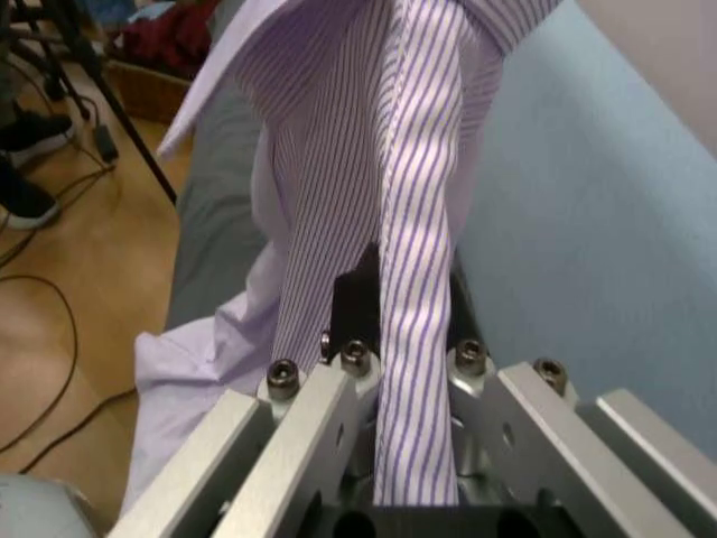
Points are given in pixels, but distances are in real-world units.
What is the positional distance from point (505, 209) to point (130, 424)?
979 mm

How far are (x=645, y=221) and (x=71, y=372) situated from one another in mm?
1265

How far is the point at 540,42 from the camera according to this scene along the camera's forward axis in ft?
2.075

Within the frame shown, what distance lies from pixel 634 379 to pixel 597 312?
0.252 ft

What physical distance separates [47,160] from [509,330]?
60.70 inches

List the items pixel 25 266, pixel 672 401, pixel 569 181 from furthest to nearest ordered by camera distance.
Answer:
1. pixel 25 266
2. pixel 569 181
3. pixel 672 401

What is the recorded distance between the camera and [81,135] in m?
1.341

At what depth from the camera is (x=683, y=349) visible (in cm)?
38.0

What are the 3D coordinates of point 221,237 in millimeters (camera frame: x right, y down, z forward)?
(-250, -48, 677)

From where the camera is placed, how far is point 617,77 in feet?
1.707

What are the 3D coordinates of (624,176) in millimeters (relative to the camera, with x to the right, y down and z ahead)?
(344, -91, 458)

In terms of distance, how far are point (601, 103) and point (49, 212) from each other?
4.765ft

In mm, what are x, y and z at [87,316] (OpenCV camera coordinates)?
(-778, 99, 1045)

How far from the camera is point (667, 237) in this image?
406mm

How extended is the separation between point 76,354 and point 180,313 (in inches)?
25.01

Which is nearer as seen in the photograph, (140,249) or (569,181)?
(569,181)

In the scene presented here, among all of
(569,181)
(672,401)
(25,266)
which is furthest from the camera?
(25,266)

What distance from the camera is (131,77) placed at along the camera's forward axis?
131.3 centimetres

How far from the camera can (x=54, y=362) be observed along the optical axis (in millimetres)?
975

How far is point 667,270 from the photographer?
1.315 ft

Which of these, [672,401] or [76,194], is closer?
[672,401]

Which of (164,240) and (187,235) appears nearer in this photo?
(187,235)

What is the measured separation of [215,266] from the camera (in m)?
0.644
